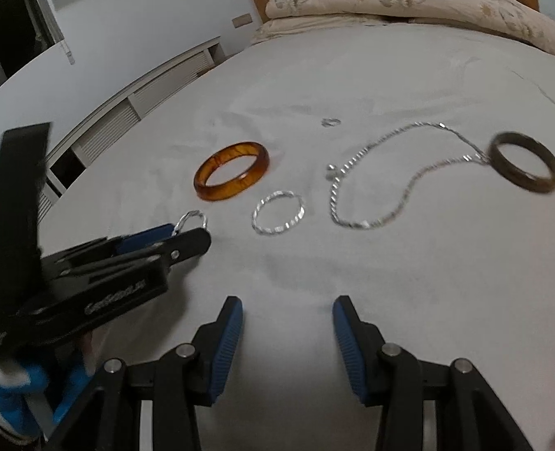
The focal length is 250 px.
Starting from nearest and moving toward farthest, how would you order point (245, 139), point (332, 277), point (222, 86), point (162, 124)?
point (332, 277), point (245, 139), point (162, 124), point (222, 86)

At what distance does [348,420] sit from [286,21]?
145.0 centimetres

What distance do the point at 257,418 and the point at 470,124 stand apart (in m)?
0.28

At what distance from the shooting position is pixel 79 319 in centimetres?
7.7

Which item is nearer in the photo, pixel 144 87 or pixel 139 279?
pixel 139 279

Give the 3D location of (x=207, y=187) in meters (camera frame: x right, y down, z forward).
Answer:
(-0.061, -0.033, 0.212)

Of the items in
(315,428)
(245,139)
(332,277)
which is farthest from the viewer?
(245,139)

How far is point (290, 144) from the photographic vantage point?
234 mm

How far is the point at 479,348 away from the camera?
0.08m

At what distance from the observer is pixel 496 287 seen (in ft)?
0.29

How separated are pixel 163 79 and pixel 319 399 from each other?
1.77 metres

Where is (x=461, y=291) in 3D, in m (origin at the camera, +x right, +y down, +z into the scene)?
(0.091, 0.032, 0.098)

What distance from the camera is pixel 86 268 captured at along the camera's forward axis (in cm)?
10.6

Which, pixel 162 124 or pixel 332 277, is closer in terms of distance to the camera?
pixel 332 277

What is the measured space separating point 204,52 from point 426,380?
2.09 meters

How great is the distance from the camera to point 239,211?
192 millimetres

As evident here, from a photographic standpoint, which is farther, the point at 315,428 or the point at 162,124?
the point at 162,124

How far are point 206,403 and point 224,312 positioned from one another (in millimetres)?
45

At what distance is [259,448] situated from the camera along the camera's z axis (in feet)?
0.27

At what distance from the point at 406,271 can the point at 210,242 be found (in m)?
0.13

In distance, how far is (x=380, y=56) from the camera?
387mm

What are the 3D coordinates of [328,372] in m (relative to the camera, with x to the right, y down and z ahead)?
(0.022, 0.066, 0.098)

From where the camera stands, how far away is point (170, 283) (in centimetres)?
16.8
